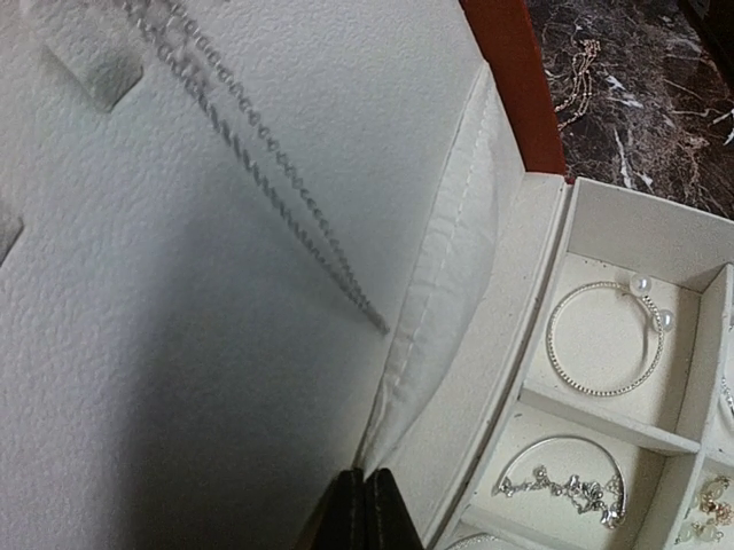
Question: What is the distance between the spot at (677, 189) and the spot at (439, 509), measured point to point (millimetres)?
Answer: 221

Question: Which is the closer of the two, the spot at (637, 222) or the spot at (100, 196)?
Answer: spot at (100, 196)

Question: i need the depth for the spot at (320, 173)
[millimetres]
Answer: 78

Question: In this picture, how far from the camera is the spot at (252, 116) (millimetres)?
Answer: 66

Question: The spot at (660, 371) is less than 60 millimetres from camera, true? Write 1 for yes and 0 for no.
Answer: 0

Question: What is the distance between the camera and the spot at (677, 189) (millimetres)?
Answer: 178

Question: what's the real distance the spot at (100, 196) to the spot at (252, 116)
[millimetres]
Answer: 31

